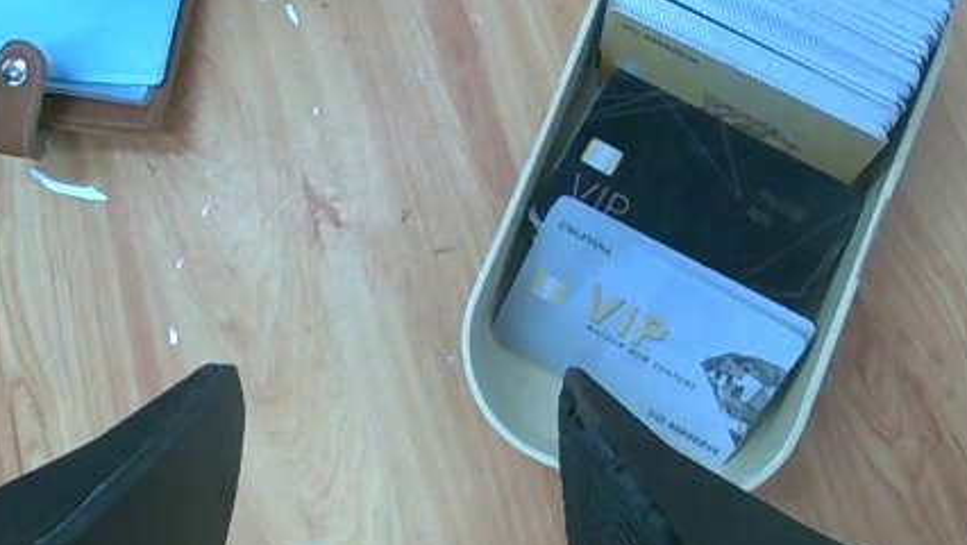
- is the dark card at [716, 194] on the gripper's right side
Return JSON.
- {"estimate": true}
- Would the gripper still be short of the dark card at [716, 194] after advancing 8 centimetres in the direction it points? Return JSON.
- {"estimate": true}
